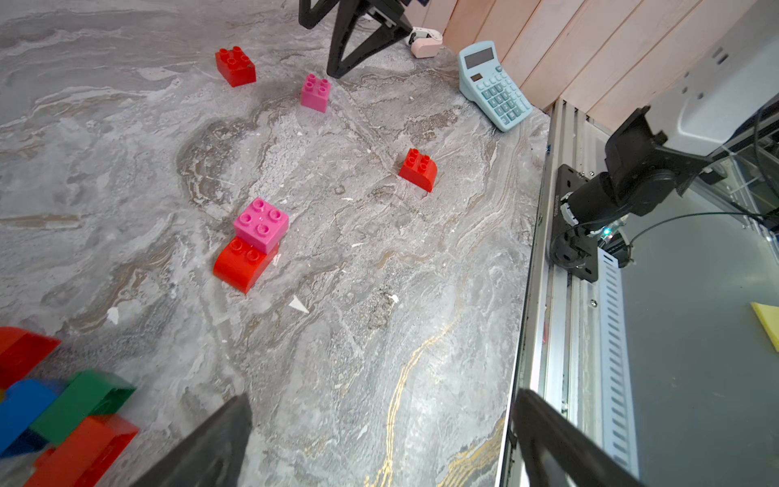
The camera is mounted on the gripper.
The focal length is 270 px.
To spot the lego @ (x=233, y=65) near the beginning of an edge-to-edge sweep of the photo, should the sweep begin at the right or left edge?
Left
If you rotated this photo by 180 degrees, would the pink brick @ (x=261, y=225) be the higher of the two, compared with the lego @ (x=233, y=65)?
Yes
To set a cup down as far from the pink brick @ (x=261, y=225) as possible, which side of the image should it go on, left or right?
Right
